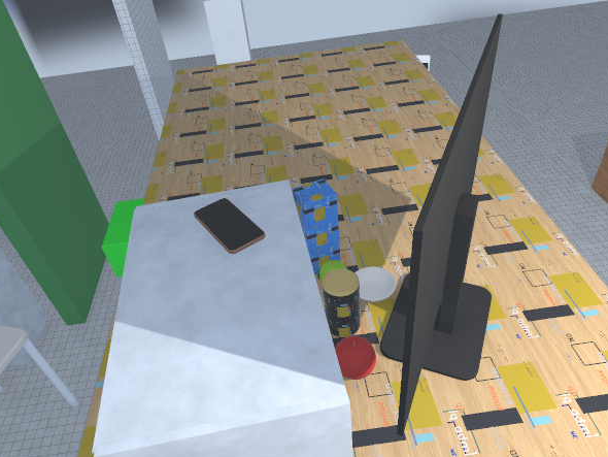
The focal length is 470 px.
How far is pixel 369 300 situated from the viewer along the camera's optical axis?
89.8 cm

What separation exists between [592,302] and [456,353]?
0.969ft

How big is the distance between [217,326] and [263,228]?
22.4 cm

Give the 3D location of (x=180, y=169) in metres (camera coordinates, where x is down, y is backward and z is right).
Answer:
(-0.174, -1.385, -0.365)

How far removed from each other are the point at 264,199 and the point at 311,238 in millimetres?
123

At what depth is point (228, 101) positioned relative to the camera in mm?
1722

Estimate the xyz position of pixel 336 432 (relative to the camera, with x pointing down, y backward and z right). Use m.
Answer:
(0.266, -0.600, 0.042)

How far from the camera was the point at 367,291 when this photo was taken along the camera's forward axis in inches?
37.11

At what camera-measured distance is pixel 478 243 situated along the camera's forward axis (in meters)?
1.02

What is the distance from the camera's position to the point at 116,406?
1.925 feet

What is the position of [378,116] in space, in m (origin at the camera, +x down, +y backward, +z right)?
(-0.364, -1.525, 0.242)

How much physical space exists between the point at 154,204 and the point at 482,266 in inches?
26.93

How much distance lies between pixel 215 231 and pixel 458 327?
1.550 ft

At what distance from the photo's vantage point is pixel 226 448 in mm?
577

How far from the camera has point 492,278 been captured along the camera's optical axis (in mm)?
945

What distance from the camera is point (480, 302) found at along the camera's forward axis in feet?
2.91

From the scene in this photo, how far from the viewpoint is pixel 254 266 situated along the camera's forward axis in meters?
0.76
